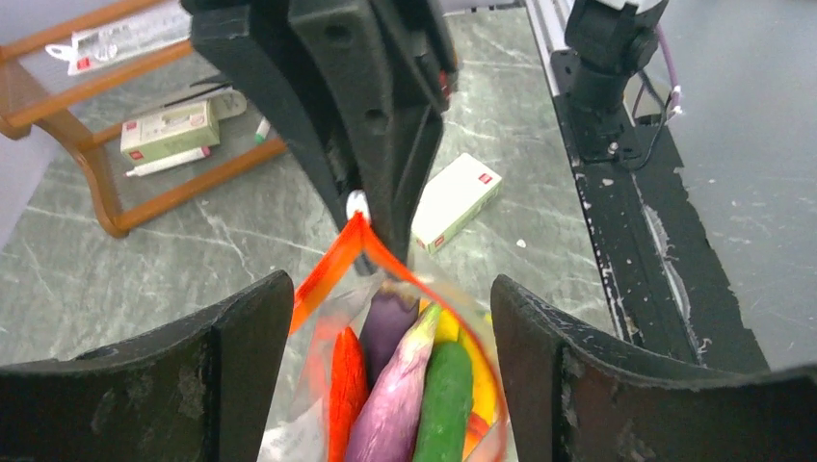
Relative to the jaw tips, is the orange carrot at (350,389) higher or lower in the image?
lower
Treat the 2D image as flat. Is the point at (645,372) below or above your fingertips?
below
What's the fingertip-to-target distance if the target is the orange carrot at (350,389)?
12.8 cm
